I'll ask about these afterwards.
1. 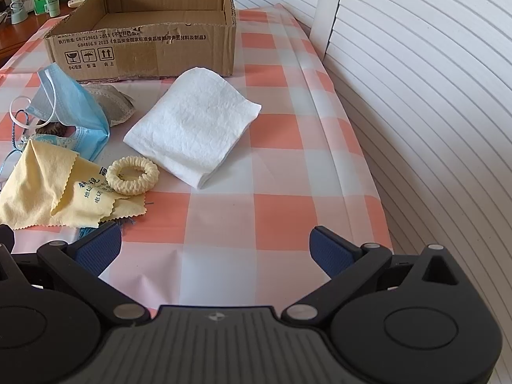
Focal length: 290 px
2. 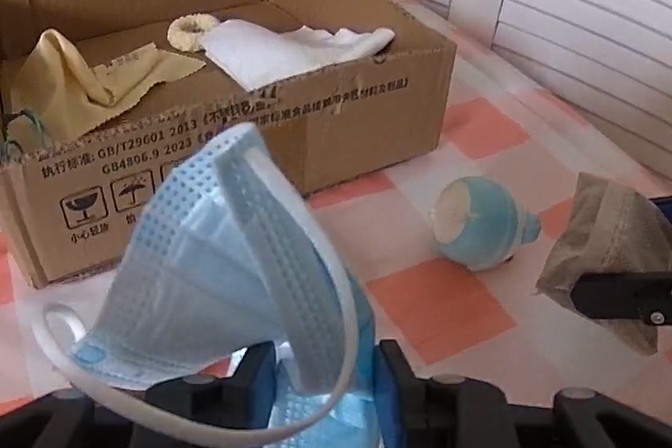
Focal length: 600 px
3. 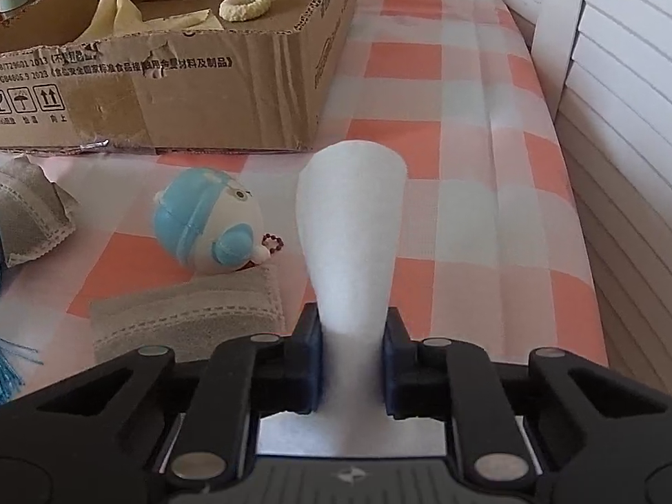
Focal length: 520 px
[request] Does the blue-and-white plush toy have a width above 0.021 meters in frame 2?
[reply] Yep
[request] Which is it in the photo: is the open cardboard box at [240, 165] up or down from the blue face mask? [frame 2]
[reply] Up
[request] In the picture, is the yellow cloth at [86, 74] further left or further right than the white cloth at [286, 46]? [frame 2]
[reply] Left
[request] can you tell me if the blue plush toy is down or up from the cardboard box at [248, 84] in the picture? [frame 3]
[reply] Down
